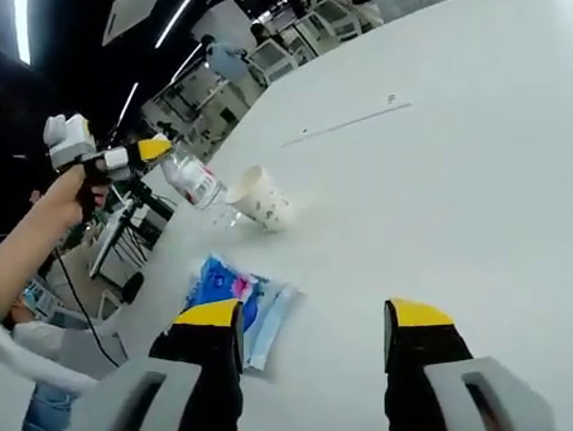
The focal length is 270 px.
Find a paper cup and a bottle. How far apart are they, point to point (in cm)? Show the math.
Paper cup: at (256, 197), depth ≈ 33.3 cm
Bottle: at (186, 172), depth ≈ 34.9 cm
Difference across the image ≈ 11.2 cm
Depth difference = 34.9 - 33.3 = 1.6 cm
Straight-line distance = sqrt(difference across the image^2 + depth difference^2) = sqrt(11.2^2 + 1.6^2) = 11.3 cm
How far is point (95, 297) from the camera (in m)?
1.40
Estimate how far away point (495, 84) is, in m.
0.28
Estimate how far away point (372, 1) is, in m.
1.84
